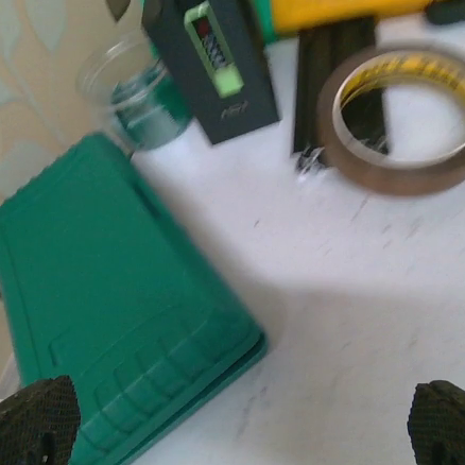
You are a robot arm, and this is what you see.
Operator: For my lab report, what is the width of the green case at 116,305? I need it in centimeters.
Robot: approximately 11.3 cm
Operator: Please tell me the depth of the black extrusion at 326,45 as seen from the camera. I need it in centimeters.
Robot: approximately 30.7 cm
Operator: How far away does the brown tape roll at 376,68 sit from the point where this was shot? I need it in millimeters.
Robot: approximately 258 mm
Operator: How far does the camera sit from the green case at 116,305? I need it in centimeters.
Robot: approximately 21.2 cm
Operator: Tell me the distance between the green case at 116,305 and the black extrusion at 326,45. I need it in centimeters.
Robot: approximately 24.3 cm
